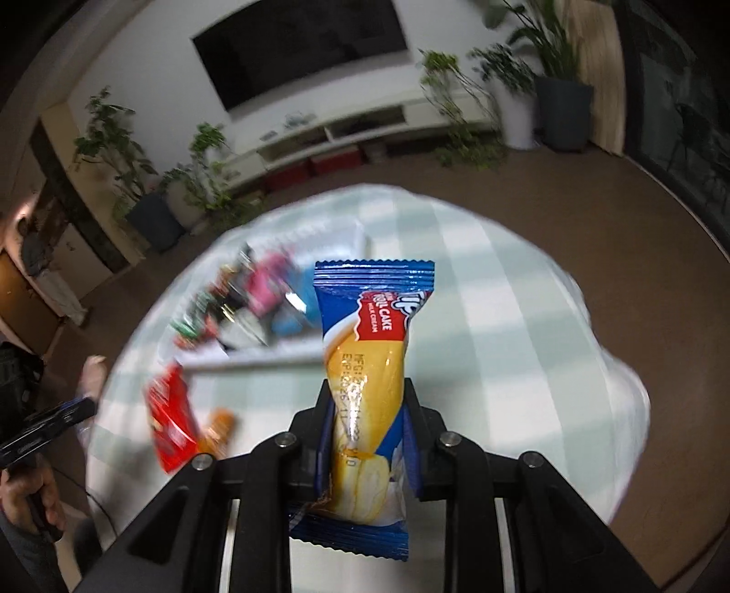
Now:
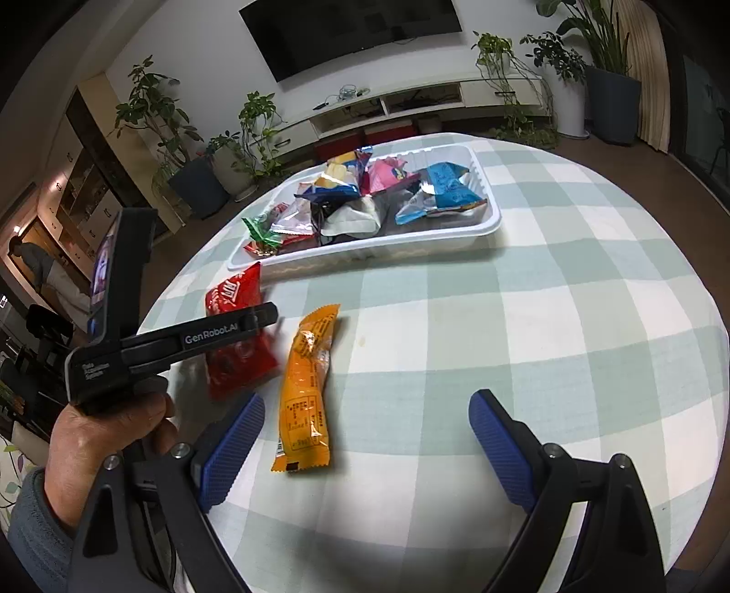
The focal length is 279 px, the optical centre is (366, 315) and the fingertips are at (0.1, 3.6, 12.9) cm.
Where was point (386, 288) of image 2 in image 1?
[265, 395]
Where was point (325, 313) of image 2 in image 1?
[219, 419]
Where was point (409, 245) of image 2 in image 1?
[283, 358]
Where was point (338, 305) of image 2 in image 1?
[229, 412]
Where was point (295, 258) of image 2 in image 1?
[201, 363]
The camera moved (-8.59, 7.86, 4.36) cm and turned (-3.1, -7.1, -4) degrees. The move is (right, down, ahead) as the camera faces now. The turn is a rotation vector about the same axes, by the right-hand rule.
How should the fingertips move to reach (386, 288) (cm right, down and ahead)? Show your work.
In image 1: (265, 395)
Lens distortion: too large to triangulate
Depth ≈ 22.2 cm
Right of the camera = (x − centre x) × depth / focal length = (386 − 366) × 22.2 / 279 = 1.6 cm
Down from the camera = (y − centre y) × depth / focal length = (288 − 315) × 22.2 / 279 = -2.1 cm
Offset = (right, down, depth) − fingertips = (1.6, -2.1, 22.2) − (0.1, 3.6, 12.9) = (1.5, -5.7, 9.3) cm
Between the fingers? no
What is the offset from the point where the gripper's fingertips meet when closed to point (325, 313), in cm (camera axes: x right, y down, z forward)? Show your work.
In image 1: (219, 419)
Lens distortion: too large to triangulate
Depth ≈ 20.3 cm
Right of the camera = (x − centre x) × depth / focal length = (325 − 366) × 20.3 / 279 = -3.0 cm
Down from the camera = (y − centre y) × depth / focal length = (313 − 315) × 20.3 / 279 = -0.1 cm
Offset = (right, down, depth) − fingertips = (-3.0, -0.1, 20.3) − (0.1, 3.6, 12.9) = (-3.1, -3.7, 7.4) cm
Between the fingers? no
